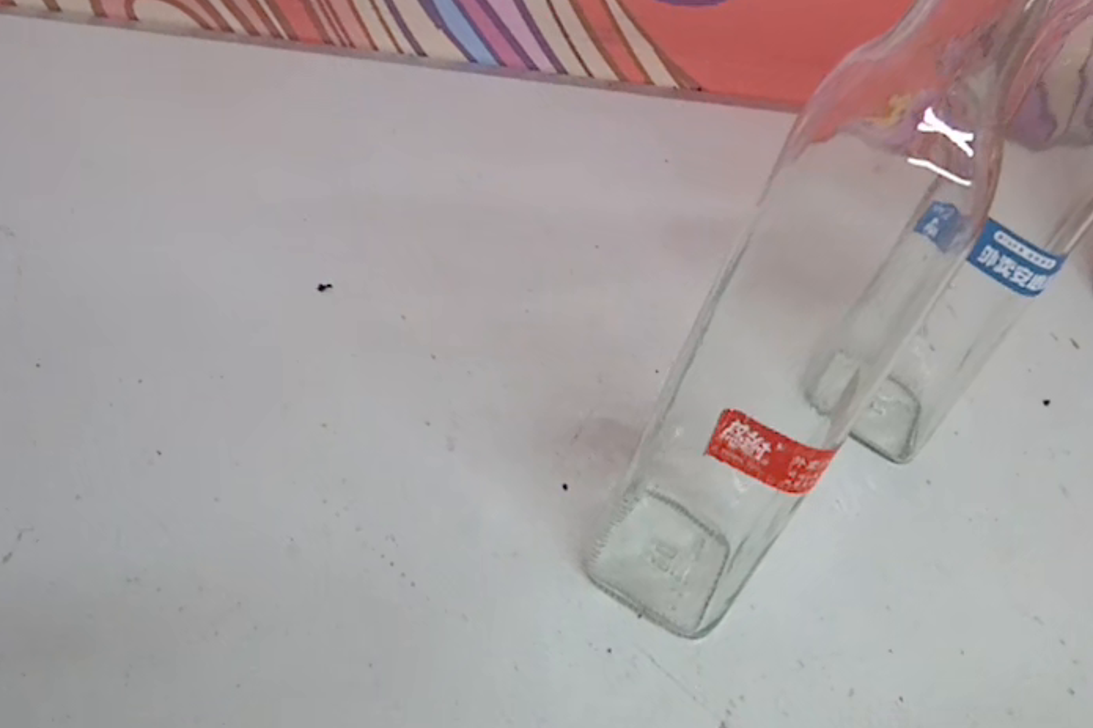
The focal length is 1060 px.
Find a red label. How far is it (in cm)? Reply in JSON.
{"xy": [741, 445], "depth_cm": 31.2}
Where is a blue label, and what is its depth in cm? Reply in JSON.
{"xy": [1024, 255], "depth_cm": 40.3}
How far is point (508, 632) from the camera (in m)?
0.354
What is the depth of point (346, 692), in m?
0.321
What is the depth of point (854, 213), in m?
0.267
